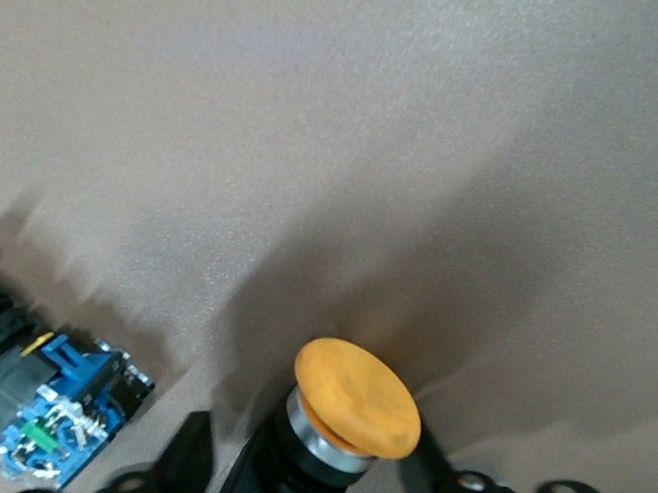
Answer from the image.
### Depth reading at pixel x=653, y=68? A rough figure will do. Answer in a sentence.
Its depth is about 11 centimetres.

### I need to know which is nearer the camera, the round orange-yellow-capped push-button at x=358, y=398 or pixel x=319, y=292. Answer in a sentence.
The round orange-yellow-capped push-button at x=358, y=398 is nearer.

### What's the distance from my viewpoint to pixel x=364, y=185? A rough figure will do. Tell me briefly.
Depth: 13 centimetres.

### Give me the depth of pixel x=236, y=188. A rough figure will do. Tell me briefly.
Looks like 14 centimetres.

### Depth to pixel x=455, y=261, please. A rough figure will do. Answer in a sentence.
It's roughly 13 centimetres from the lens.

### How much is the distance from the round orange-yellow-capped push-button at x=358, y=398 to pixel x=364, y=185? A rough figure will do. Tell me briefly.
Around 6 centimetres, point to point.

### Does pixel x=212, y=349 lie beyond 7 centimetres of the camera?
yes

